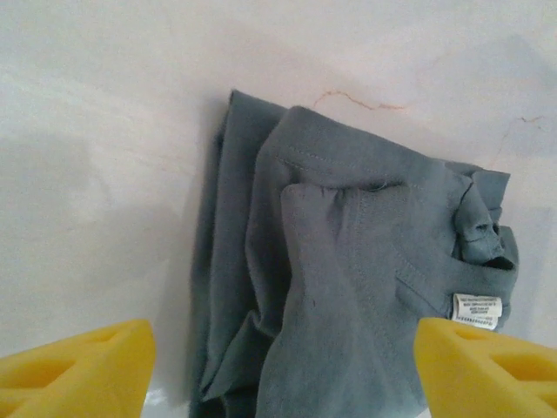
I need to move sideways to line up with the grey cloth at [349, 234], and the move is 3 centimeters to the right.
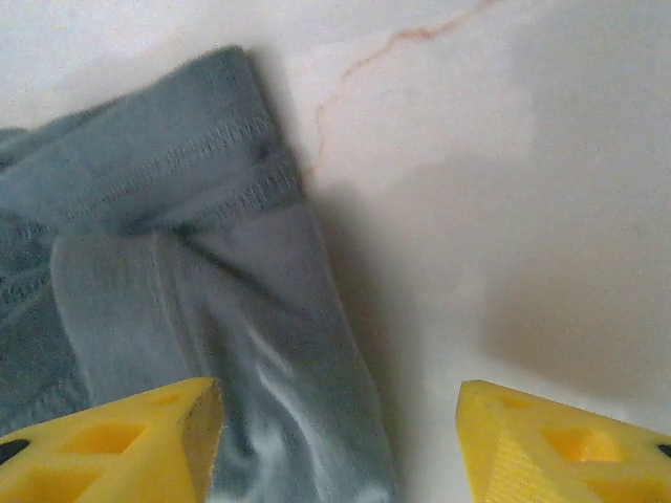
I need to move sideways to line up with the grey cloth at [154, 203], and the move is 5 centimeters to the left.
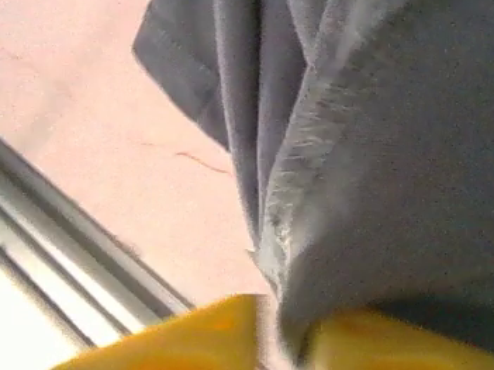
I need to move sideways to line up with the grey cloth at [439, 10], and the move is 3 centimeters to the right.
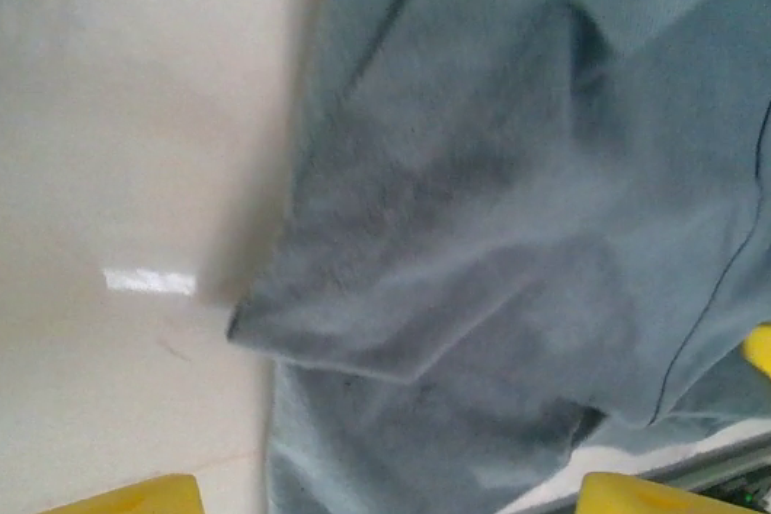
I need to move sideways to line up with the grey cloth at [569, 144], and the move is 4 centimeters to the right.
